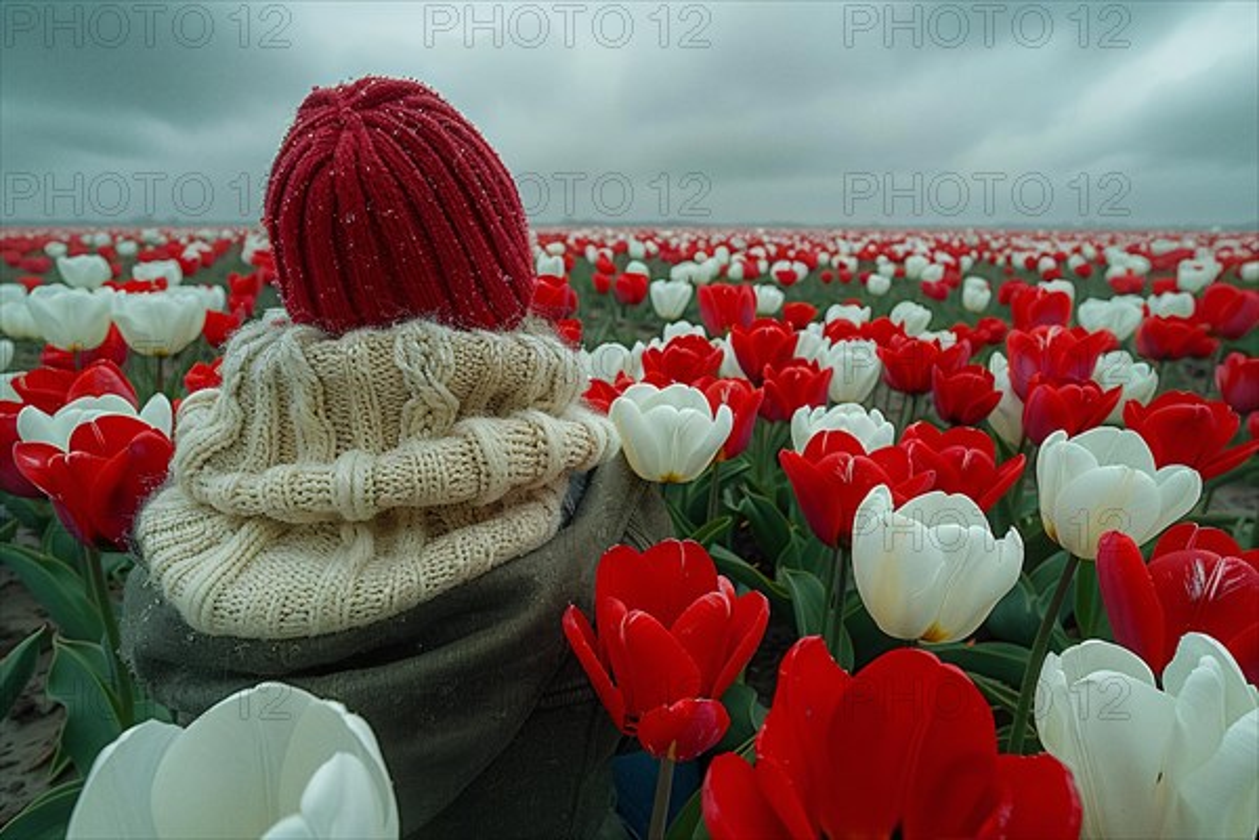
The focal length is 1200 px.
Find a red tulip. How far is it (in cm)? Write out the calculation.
Position in the image: (666, 643)
Opposite edges: (657, 544), (678, 759)
Apparent size = √((678 - 657)² + (759 - 544)²) = 216 px
True size ≈ 8.1 cm
Distance from the camera = focal length · true size / apparent size = 1200 · 8.1 / 216 = 45.0 cm
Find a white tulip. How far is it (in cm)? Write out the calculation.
Position in the image: (1108, 488)
Opposite edges: (1037, 486), (1201, 492)
Apparent size = √((1201 - 1037)² + (492 - 486)²) = 164 px
True size ≈ 7.9 cm
Distance from the camera = focal length · true size / apparent size = 1200 · 7.9 / 164 = 57.8 cm
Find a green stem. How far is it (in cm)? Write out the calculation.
Position in the image: (1039, 658)
Opposite edges: (1010, 752), (1071, 555)
Apparent size = √((1071 - 1010)² + (752 - 555)²) = 206 px
True size ≈ 9.5 cm
Distance from the camera = focal length · true size / apparent size = 1200 · 9.5 / 206 = 55.3 cm
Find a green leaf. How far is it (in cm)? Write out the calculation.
Position in the image: (82, 700)
Opposite edges: (74, 641), (87, 773)
Apparent size = √((87 - 74)² + (773 - 641)²) = 133 px
True size ≈ 7.6 cm
Distance from the camera = focal length · true size / apparent size = 1200 · 7.6 / 133 = 68.6 cm
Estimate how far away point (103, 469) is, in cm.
57.8
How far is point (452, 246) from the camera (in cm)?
53.0
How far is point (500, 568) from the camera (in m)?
0.532
